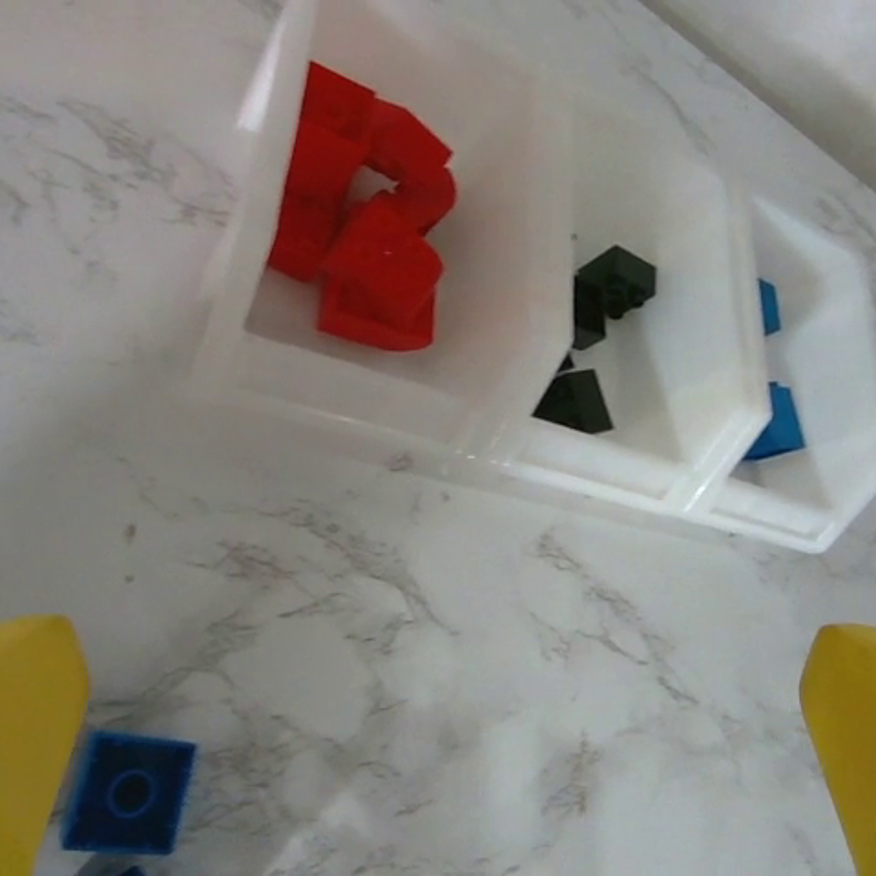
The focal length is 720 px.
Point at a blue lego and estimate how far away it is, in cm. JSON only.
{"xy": [128, 798], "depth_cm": 21.4}
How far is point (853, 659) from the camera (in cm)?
8.4
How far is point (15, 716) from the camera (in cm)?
8.2
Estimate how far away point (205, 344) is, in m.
0.247
